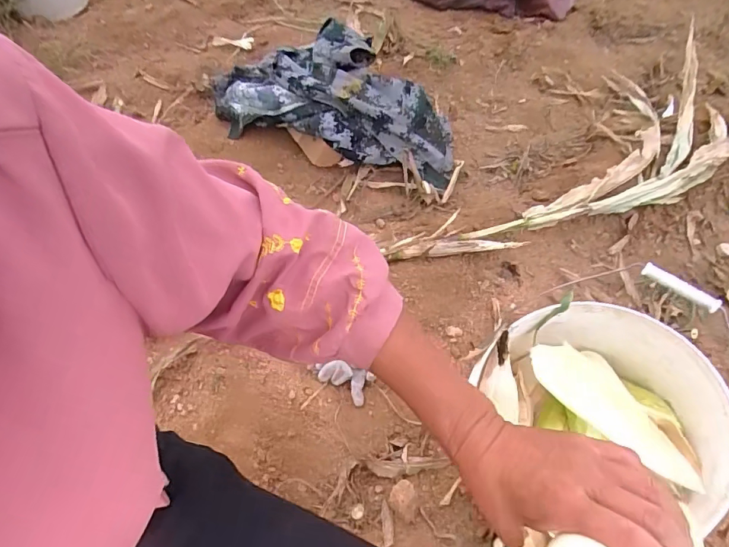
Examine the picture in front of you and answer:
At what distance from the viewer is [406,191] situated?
1323 millimetres

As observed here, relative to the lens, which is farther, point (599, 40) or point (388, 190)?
point (599, 40)

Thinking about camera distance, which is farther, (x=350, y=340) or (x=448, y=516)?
(x=448, y=516)

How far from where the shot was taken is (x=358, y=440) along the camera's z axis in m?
0.888

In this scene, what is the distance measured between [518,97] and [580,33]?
1.843ft

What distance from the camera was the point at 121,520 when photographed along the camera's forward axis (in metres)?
0.274

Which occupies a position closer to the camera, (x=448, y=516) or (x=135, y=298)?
(x=135, y=298)

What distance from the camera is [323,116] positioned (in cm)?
126.8

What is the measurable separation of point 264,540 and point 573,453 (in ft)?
0.853

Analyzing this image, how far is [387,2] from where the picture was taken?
215.4 cm

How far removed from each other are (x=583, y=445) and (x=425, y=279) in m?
0.780

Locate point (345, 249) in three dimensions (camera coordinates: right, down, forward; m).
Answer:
(-0.015, -0.018, 0.356)

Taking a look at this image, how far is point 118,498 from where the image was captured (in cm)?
26.7

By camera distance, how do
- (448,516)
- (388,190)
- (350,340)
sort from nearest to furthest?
(350,340), (448,516), (388,190)

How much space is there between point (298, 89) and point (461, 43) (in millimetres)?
899

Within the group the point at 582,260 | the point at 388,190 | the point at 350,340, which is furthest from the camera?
the point at 388,190

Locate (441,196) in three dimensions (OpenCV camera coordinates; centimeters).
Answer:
(20.8, -21.0, 128.9)

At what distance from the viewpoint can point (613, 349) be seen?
0.700 m

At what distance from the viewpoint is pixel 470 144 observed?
1478 millimetres

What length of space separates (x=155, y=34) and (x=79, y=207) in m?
1.982

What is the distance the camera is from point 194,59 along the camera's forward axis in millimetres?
1655

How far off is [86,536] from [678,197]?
146.7 centimetres

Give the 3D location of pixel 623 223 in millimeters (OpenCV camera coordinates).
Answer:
(673, -129, 1240)
